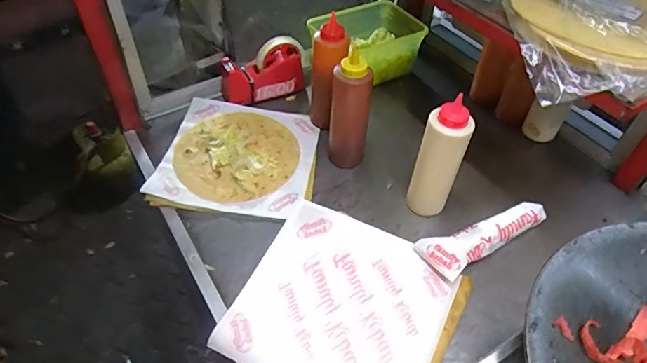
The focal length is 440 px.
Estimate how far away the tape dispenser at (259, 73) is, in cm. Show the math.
Opposite edges: (222, 70), (303, 70)
Actual size ~ 15.6 cm
Size in pixels = 303 - 222 = 81 px
Distance from the camera = focal length * actual size / size in pixels = 440 * 15.6 / 81 = 84.7 cm
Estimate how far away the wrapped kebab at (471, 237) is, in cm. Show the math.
Opposite edges: (422, 259), (545, 214)
Actual size ~ 19.4 cm
Size in pixels = sqrt((545 - 422)**2 + (259 - 214)**2) = 131 px
Distance from the camera = focal length * actual size / size in pixels = 440 * 19.4 / 131 = 65.2 cm
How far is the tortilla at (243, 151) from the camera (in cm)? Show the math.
Opposite edges: (172, 157), (300, 157)
Actual size ~ 22.1 cm
Size in pixels = 300 - 172 = 128 px
Distance from the camera = focal length * actual size / size in pixels = 440 * 22.1 / 128 = 76.0 cm
